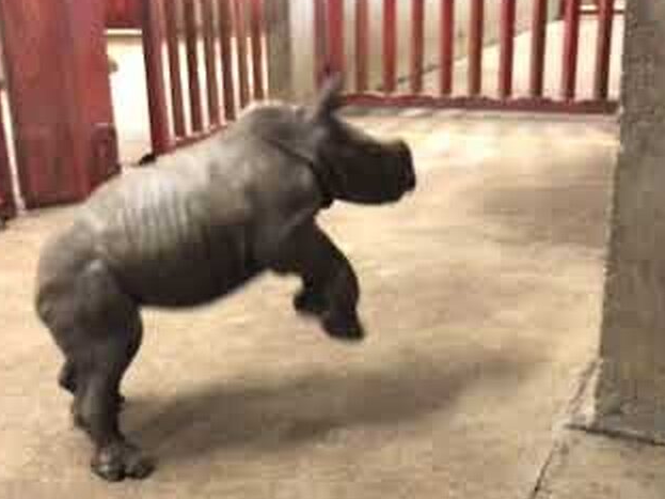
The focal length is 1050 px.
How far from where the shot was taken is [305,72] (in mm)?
7571

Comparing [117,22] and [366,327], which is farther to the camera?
[117,22]

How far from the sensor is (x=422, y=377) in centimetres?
320

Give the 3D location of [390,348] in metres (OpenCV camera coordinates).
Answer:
(0.19, 0.32, 3.42)

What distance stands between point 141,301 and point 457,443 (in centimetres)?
91

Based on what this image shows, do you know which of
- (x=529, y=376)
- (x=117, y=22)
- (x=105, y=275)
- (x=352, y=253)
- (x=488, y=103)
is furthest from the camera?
(x=117, y=22)

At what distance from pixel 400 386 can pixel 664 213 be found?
94 cm

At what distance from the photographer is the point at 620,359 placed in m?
2.79

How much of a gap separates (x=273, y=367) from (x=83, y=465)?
0.78 metres

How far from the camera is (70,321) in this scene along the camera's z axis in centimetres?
253

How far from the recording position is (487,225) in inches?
187

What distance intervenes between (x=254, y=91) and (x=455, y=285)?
3518 mm

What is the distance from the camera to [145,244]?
8.25 feet

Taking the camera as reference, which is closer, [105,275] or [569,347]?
[105,275]

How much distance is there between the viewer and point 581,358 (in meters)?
3.30

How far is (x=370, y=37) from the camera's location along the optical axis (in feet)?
26.2

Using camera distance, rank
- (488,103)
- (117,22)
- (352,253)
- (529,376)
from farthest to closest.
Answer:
(117,22), (488,103), (352,253), (529,376)

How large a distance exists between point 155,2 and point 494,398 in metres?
3.70

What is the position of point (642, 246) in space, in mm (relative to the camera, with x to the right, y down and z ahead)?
(770, -8, 2670)

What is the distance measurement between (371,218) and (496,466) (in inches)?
92.0

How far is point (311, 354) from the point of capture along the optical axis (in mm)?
3400

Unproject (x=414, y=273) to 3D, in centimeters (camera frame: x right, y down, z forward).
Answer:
(32, 9, 414)

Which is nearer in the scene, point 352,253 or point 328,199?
point 328,199
